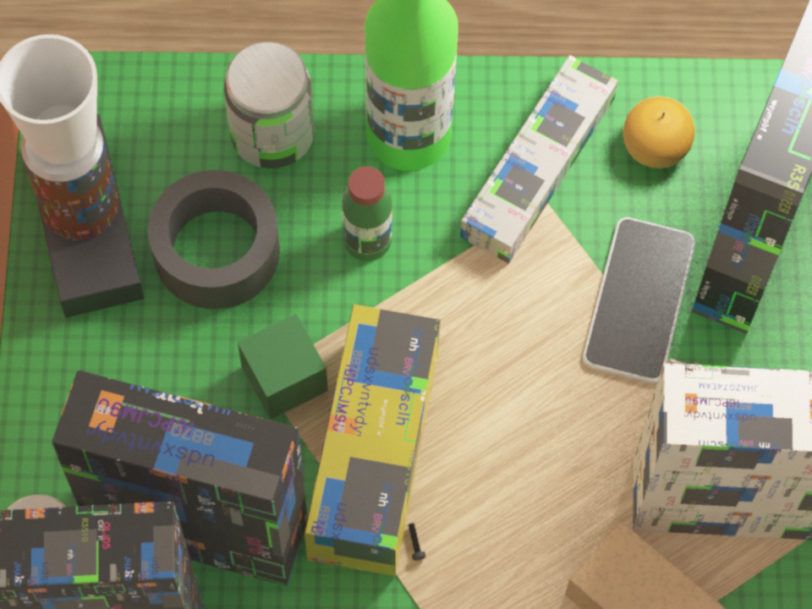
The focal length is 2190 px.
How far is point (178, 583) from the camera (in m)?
1.53
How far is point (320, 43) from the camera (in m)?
2.87
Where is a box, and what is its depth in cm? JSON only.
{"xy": [538, 159], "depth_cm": 190.5}
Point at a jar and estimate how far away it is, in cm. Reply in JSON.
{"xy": [269, 105], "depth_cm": 184.6}
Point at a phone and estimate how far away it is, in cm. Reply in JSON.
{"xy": [639, 300], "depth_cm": 188.3}
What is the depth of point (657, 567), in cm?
174.9
